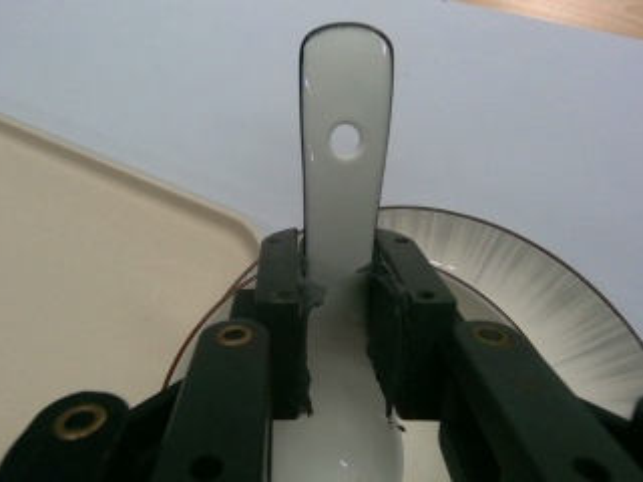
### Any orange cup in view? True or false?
false

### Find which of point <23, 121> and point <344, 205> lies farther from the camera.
point <23, 121>

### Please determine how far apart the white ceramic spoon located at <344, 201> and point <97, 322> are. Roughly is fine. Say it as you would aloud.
seventeen centimetres

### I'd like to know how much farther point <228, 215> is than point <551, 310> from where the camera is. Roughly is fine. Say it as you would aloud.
four centimetres

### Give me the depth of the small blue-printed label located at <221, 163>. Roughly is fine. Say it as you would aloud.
small blue-printed label not visible

